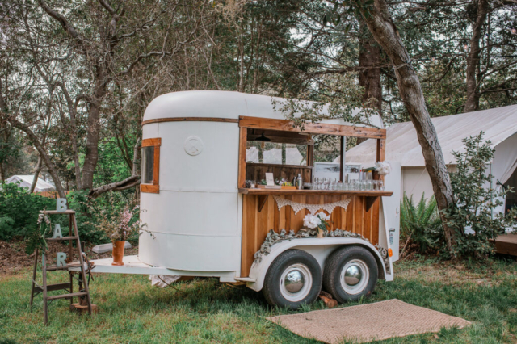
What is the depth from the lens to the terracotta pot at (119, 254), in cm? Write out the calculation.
Opposite edges: (119, 240), (117, 265)
Actual size across the line of sight ≈ 28.0 cm
Size in the image = √((119 − 117)² + (265 − 240)²) = 25 px
Focal length ≈ 430 px
Distance from the camera = focal length × actual size / size in the image = 430 × 28.0 / 25 = 481.6 cm
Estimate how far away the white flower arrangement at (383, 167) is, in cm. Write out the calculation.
Opposite edges: (374, 168), (391, 168)
Actual size across the line of sight ≈ 22.7 cm
Size in the image = 391 − 374 = 17 px
Distance from the camera = focal length × actual size / size in the image = 430 × 22.7 / 17 = 574.2 cm
